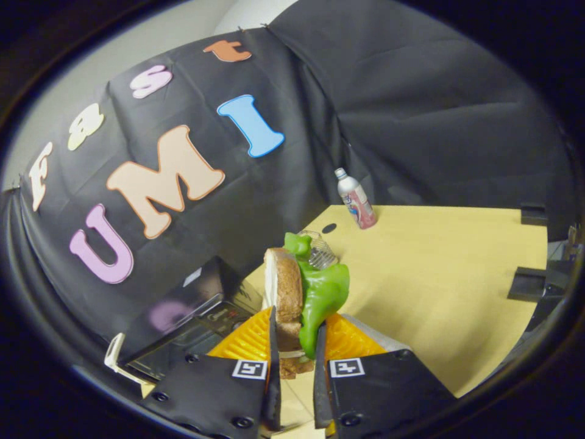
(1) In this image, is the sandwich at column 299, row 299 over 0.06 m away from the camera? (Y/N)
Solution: Y
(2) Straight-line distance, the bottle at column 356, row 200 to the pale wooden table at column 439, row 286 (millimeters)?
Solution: 320 mm
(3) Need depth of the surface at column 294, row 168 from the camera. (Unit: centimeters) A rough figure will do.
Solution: 77 cm
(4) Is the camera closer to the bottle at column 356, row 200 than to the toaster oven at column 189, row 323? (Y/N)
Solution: N
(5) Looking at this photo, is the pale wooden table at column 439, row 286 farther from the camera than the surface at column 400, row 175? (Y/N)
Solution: N
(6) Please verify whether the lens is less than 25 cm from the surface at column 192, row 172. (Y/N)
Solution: N
